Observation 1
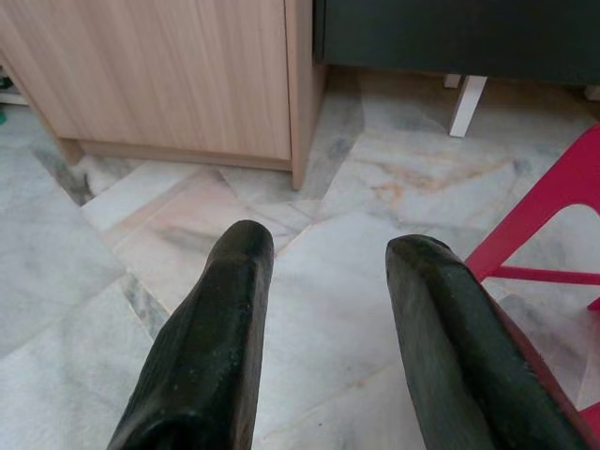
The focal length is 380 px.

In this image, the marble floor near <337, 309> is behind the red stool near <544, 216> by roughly 11.2 in.
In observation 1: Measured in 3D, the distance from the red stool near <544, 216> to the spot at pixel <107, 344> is 26.2 in.
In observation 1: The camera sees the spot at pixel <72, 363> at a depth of 24.6 in.
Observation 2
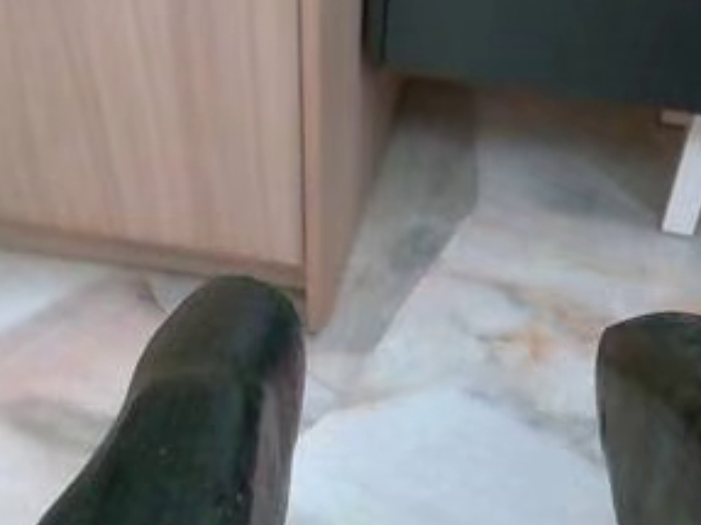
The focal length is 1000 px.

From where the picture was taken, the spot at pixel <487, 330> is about 40.8 in away.
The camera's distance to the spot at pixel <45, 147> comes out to 36.7 in.
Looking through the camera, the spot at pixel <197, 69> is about 33.2 in away.
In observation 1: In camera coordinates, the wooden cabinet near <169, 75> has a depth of 26.9 in.
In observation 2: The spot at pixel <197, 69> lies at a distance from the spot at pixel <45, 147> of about 7.3 in.
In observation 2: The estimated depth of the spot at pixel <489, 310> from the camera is 41.6 in.
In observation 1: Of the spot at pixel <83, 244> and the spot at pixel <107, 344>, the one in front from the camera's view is the spot at pixel <107, 344>.
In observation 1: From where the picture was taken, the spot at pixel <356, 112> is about 41.4 in away.
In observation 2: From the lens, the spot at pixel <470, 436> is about 36.5 in away.
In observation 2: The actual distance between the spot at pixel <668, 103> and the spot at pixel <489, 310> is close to 10.9 in.
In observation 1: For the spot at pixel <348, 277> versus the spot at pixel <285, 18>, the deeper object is the spot at pixel <348, 277>.
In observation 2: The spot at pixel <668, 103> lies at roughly 37.3 in from the camera.
